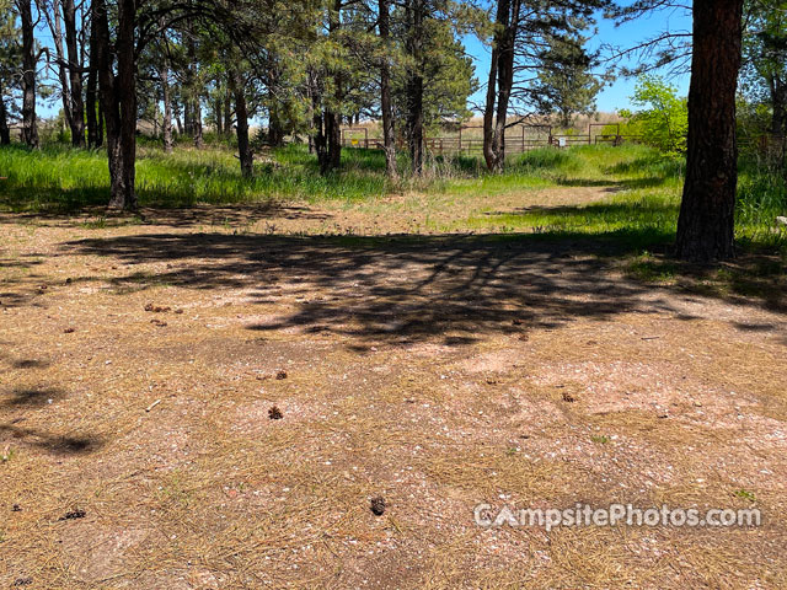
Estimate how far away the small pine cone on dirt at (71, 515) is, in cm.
228.3
